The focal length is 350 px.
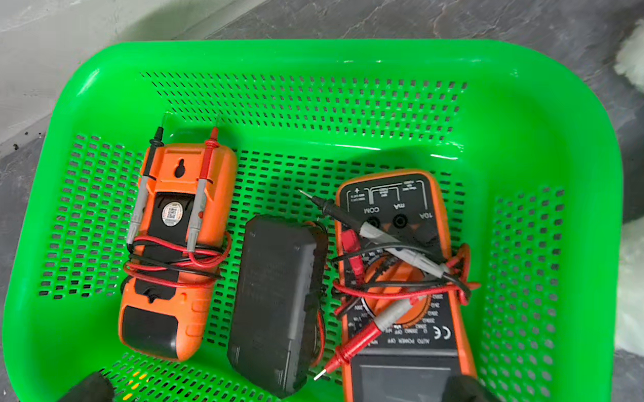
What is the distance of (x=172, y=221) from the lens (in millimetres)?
279

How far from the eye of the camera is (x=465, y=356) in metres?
0.222

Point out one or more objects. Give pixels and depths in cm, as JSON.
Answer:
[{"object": "orange meter", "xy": [176, 244], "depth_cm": 27.0}, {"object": "black meter", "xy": [279, 303], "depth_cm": 25.1}]

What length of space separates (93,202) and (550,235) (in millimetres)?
333

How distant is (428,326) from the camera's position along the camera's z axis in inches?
9.06

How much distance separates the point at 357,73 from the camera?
0.720 ft

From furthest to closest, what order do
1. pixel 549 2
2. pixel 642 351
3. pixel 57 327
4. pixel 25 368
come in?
pixel 549 2 → pixel 57 327 → pixel 25 368 → pixel 642 351

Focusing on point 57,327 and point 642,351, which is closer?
point 642,351

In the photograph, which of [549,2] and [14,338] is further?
[549,2]

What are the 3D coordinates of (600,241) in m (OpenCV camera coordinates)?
(0.128, 0.017, 0.177)

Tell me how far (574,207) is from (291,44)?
0.584 ft

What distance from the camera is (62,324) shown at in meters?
0.264

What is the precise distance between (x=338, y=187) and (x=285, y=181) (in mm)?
49

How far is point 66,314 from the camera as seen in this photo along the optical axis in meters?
0.269

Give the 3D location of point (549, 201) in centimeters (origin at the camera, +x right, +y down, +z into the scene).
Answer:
(12.2, 0.0, 20.3)

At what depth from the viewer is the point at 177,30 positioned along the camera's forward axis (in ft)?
1.172

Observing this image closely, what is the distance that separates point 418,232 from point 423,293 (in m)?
0.037

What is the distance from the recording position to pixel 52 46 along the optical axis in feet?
1.038
